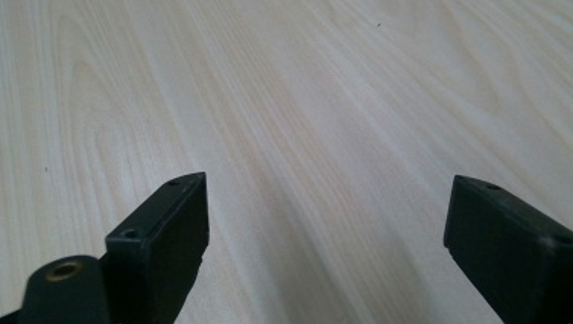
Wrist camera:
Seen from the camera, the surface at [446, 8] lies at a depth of 0.172 m.
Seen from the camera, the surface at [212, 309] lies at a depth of 0.131 m.
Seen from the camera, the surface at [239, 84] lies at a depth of 0.172 m.
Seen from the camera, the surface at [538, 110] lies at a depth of 0.143 m.
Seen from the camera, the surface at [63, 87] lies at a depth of 0.188 m.
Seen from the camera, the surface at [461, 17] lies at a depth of 0.168 m.
